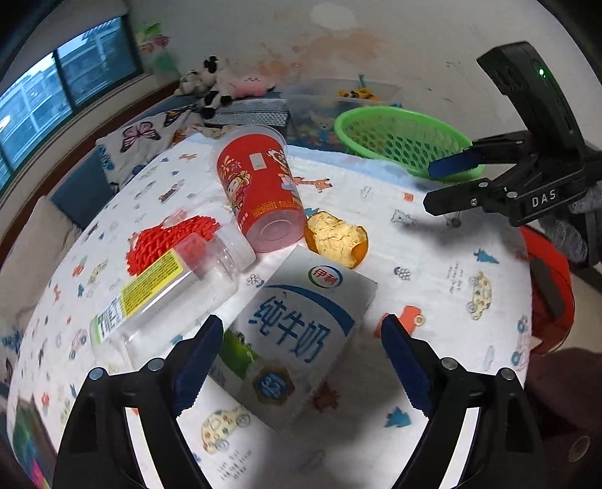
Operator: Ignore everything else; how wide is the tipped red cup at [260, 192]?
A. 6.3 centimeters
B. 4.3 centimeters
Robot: A.
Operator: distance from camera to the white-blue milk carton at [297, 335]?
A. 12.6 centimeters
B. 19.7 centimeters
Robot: A.
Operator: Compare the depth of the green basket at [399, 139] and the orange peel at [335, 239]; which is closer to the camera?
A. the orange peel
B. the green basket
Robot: A.
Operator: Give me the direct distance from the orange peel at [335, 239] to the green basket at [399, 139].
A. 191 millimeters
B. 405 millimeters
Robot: B.
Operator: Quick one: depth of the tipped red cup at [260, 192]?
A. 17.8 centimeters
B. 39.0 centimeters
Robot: A.
